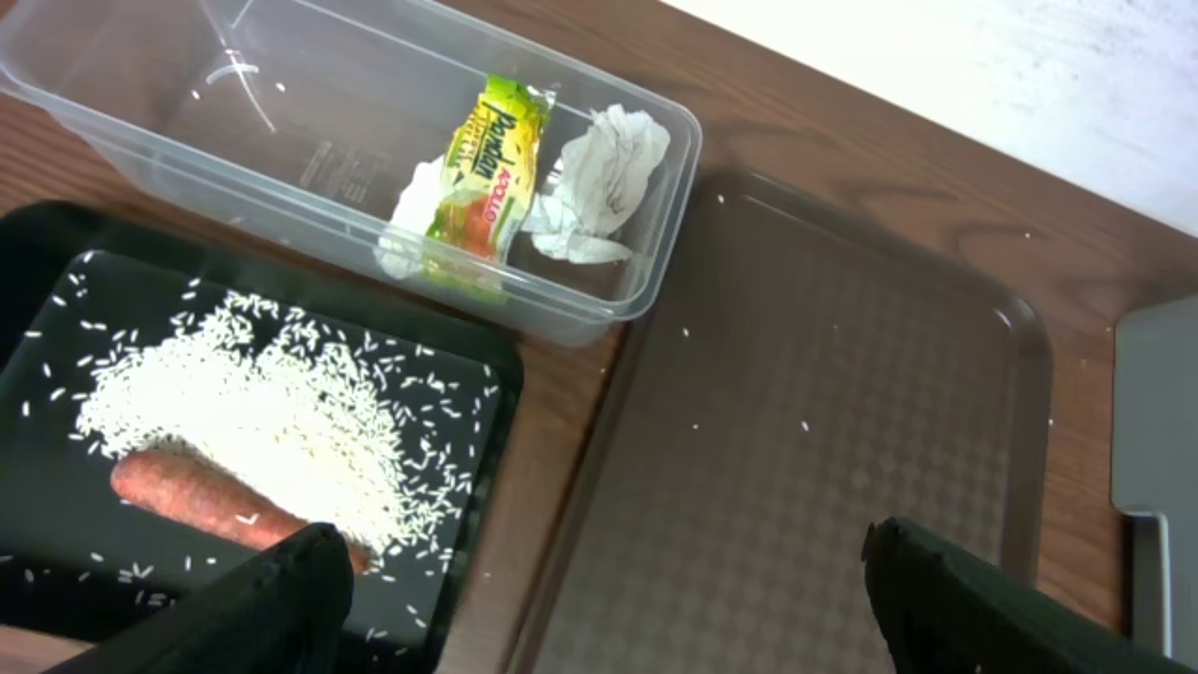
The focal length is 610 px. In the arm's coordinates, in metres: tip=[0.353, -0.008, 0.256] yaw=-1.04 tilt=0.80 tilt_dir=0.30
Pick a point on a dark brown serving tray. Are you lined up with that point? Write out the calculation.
Dark brown serving tray: pixel (826, 405)
Where the gripper would land if lowered vertically: (490, 542)
Gap right in the picture ≈ 0.216 m
Gap up in the picture ≈ 0.089 m
Picture right, in the arm's axes = (cos(yaw), sin(yaw)) = (cos(-1.04), sin(-1.04)) = (0.506, -0.862)
Picture up, in the arm's axes = (-sin(yaw), cos(yaw)) = (0.862, 0.506)
Move = gap right · picture right + gap up · picture up = 0.216 · (0.506, -0.862) + 0.089 · (0.862, 0.506) = (0.186, -0.141) m
New position = tip + move = (0.353, -0.008) + (0.186, -0.141) = (0.539, -0.149) m
Distance to move = √(0.186² + (-0.141)²) = 0.233 m
Lined up (within 0.02 m)? 0.233 ≥ 0.02, so no
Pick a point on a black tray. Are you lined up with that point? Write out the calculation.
Black tray: pixel (64, 515)
Where the gripper would land if lowered vertically: (490, 542)
Gap right in the picture ≈ -0.212 m
Gap up in the picture ≈ 0.011 m
Picture right, in the arm's axes = (cos(yaw), sin(yaw)) = (cos(-1.04), sin(-1.04)) = (0.506, -0.862)
Picture up, in the arm's axes = (-sin(yaw), cos(yaw)) = (0.862, 0.506)
Move = gap right · picture right + gap up · picture up = -0.212 · (0.506, -0.862) + 0.011 · (0.862, 0.506) = (-0.098, 0.188) m
New position = tip + move = (0.353, -0.008) + (-0.098, 0.188) = (0.255, 0.180) m
Distance to move = √((-0.098)² + 0.188²) = 0.212 m
Lined up (within 0.02 m)? 0.212 ≥ 0.02, so no
